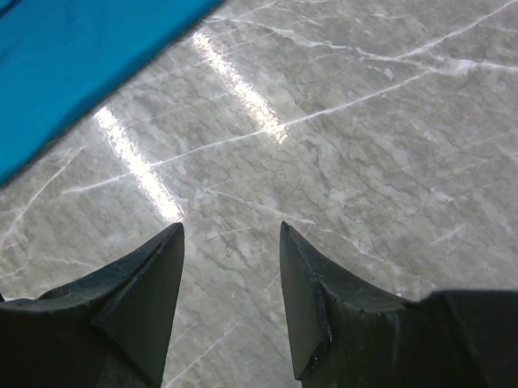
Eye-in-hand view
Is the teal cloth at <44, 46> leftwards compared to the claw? yep
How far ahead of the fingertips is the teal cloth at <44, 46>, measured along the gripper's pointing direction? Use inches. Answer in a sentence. Along where the gripper points, the separation between its tips and the teal cloth at <44, 46> is 9.0 inches.
